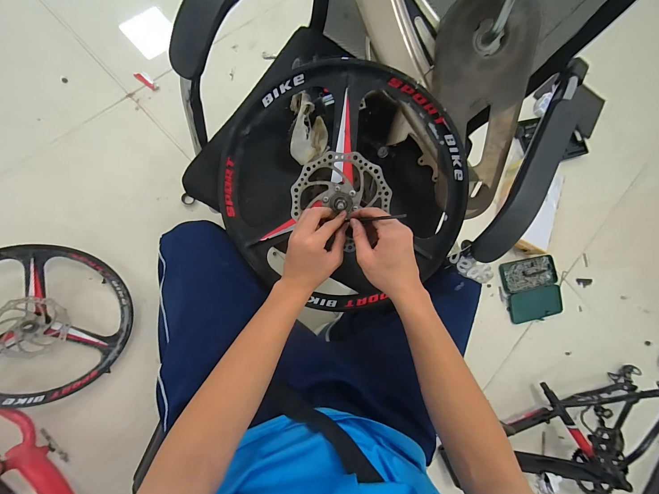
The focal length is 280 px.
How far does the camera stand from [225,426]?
11.87 inches

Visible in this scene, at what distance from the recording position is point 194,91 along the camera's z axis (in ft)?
1.353

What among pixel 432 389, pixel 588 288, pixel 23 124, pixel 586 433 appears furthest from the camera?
pixel 588 288

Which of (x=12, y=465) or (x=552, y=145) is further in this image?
(x=12, y=465)

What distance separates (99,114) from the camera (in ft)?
3.054

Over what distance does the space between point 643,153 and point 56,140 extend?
2503 millimetres

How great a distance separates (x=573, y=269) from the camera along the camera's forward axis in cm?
125.5

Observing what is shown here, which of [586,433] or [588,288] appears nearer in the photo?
[586,433]

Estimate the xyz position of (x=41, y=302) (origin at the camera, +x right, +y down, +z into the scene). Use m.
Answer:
(-0.744, 0.143, 0.729)

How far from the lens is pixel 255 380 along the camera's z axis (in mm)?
340

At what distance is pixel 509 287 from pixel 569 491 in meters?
0.802

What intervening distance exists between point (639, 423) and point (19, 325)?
1981mm

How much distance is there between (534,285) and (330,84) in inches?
46.03

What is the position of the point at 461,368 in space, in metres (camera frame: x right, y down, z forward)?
(0.160, 0.147, 0.343)

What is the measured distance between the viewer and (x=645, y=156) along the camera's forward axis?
4.596 feet

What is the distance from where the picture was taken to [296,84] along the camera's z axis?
0.437m

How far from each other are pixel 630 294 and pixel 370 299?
4.714 feet

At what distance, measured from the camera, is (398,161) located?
60.8cm

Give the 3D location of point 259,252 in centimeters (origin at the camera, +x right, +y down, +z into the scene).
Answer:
(-12.9, 1.0, 51.6)

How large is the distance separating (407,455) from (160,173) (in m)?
1.002

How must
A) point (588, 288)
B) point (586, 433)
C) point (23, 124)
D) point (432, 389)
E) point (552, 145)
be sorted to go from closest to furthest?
point (432, 389) < point (552, 145) < point (23, 124) < point (586, 433) < point (588, 288)

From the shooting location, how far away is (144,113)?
3.077 ft

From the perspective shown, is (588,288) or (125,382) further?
(588,288)
